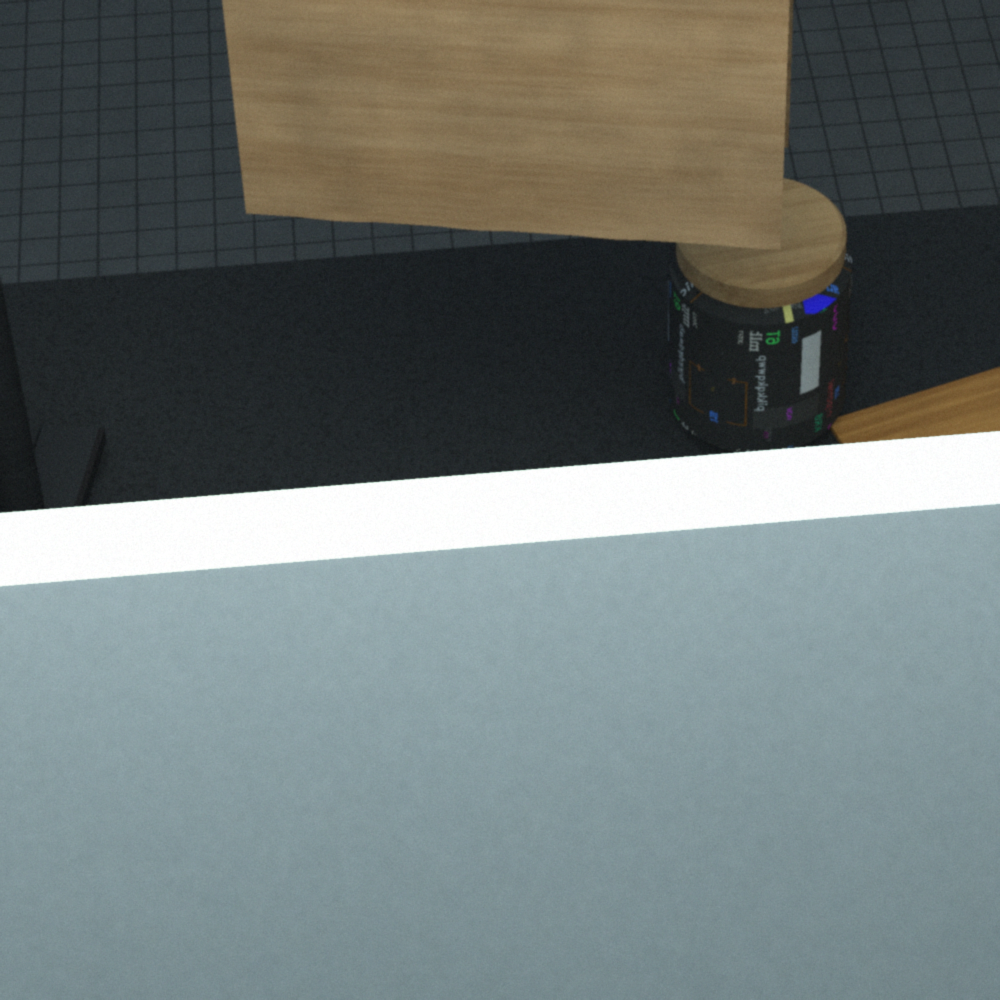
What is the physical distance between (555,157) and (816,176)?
1420mm

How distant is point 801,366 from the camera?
4.819ft

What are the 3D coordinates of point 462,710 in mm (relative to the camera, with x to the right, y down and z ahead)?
(-8, 45, 706)

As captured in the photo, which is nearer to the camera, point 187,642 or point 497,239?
point 187,642

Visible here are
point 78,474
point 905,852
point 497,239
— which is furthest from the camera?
point 497,239

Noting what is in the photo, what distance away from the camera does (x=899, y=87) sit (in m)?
2.714

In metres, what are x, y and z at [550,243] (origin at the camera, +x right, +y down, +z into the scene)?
(0.025, -0.125, 1.620)

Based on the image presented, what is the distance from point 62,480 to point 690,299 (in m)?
0.294

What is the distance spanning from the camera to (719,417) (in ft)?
4.899

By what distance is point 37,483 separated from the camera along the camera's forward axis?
56.51 inches

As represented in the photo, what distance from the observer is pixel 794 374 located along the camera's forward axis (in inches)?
57.91

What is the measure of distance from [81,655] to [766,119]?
591 mm

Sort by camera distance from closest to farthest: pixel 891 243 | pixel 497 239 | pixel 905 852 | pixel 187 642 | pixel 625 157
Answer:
pixel 187 642, pixel 905 852, pixel 625 157, pixel 891 243, pixel 497 239

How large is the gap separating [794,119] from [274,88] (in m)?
1.492

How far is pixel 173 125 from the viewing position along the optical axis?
271.3 cm

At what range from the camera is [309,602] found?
0.678 metres

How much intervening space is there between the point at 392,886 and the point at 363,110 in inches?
21.56

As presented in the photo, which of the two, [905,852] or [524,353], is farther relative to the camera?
[524,353]

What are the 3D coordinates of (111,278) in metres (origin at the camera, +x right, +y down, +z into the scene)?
(-0.188, -0.107, 1.614)

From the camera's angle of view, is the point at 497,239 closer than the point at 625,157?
No

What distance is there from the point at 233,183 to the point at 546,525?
2016 millimetres

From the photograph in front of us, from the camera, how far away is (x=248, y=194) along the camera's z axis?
4.200ft

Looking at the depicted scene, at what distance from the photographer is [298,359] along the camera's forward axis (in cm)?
157.0
